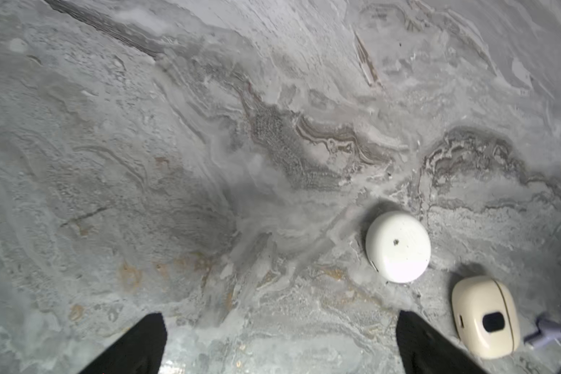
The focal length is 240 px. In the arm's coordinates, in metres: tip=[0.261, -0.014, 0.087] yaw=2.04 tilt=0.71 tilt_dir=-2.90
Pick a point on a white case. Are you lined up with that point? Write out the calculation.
White case: at (397, 247)
Going straight down, the gripper lands at: (259, 293)
Error right in the image ≈ 0.098 m
Error up in the image ≈ 0.029 m
Image right, in the arm's axes = (cos(yaw), sin(yaw)) = (cos(2.04), sin(2.04)) = (-0.452, 0.892)
Image up, in the arm's axes = (-sin(yaw), cos(yaw)) = (-0.892, -0.452)
Move = error right * image right + error up * image up = 0.098 * (-0.452, 0.892) + 0.029 * (-0.892, -0.452) = (-0.070, 0.074) m
New position = tip + move = (0.261, -0.014) + (-0.070, 0.074) = (0.191, 0.060) m
Length of the move = sqrt((-0.070)^2 + 0.074^2) = 0.102 m
Lined up (within 0.02 m)? 0.102 >= 0.02, so no
